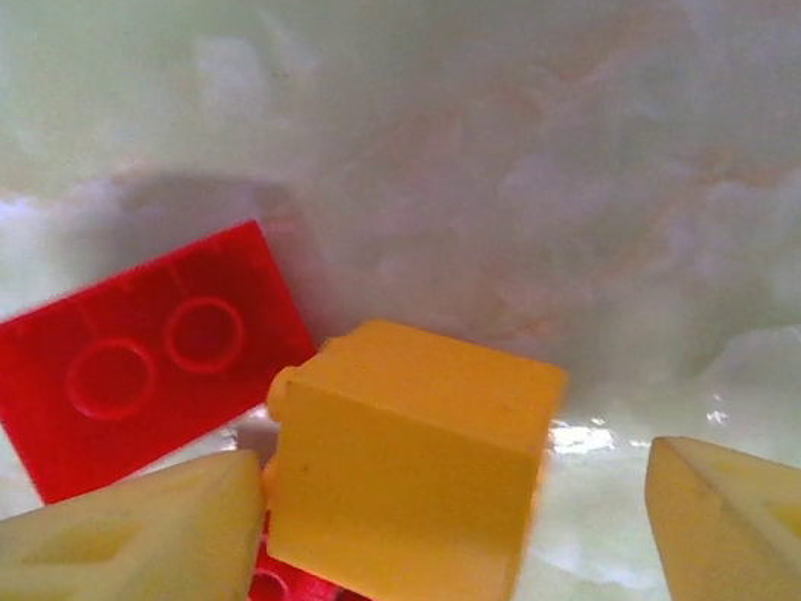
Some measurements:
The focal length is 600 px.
Horizontally in the photo, is the path from the flat red brick located at x=134, y=368 to the yellow brick located at x=410, y=467 to the right or to the left?
=> Right
To reach the flat red brick located at x=134, y=368 in this image, which way should the yellow brick located at x=410, y=467 go vertically?
=> Up
